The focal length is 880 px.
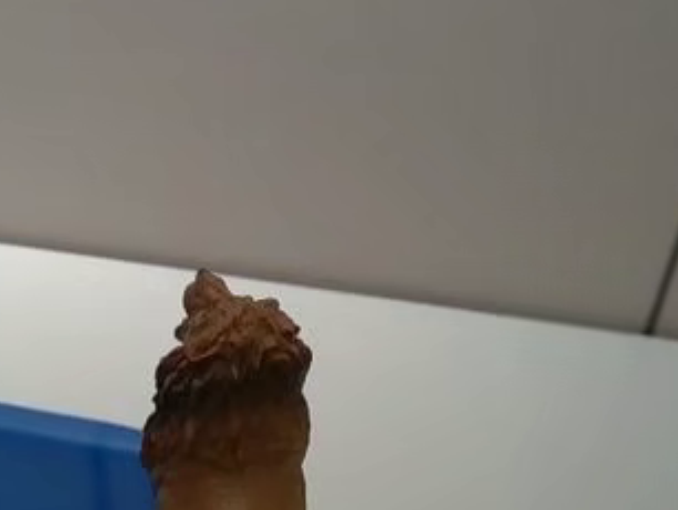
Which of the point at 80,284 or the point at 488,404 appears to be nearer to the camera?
the point at 488,404

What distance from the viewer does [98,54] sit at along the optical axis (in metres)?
0.54

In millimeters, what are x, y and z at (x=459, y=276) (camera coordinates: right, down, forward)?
(75, 15, 575)

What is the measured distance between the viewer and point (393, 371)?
50.3cm

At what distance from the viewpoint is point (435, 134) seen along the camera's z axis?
0.54m

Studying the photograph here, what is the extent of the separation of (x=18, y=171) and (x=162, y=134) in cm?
10.9

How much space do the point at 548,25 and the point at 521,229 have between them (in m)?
0.12

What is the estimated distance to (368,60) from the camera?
1.713 feet

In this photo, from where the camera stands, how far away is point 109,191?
57.8 centimetres

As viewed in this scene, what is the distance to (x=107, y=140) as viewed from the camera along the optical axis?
1.845 ft

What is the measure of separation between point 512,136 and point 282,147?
13.5cm

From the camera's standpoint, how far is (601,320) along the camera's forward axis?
0.57 m

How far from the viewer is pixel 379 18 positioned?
1.677 feet

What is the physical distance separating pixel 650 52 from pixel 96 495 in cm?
37.0

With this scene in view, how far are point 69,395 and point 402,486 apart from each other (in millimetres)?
182

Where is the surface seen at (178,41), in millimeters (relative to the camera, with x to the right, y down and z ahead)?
(-97, -127, 529)

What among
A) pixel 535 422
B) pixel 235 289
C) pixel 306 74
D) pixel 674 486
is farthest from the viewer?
pixel 235 289

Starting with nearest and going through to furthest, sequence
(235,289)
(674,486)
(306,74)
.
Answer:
(674,486)
(306,74)
(235,289)

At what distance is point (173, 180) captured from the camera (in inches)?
22.41

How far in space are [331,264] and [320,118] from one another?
0.10 m

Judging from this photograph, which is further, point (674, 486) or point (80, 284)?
point (80, 284)

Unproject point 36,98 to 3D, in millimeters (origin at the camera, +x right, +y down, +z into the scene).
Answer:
(-195, -101, 556)

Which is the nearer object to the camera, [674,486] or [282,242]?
[674,486]
